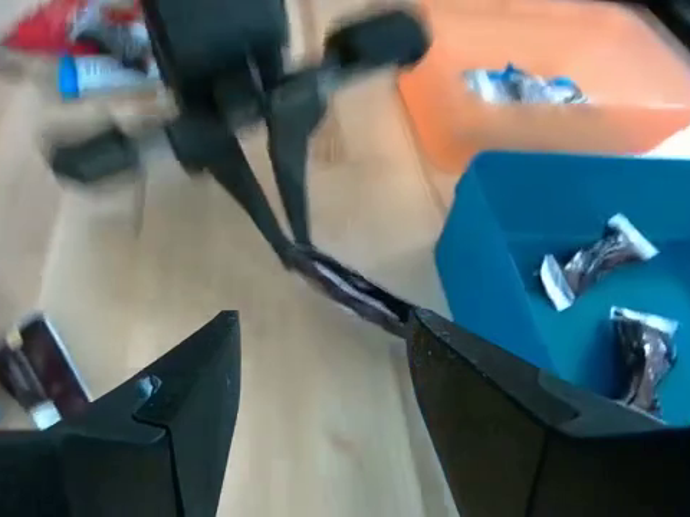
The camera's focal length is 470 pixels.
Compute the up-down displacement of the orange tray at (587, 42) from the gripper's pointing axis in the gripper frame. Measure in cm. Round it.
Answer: up 9cm
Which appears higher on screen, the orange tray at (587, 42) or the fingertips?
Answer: the orange tray at (587, 42)
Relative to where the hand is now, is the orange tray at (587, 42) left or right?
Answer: right
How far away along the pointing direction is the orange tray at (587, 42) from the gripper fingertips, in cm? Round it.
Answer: 33cm
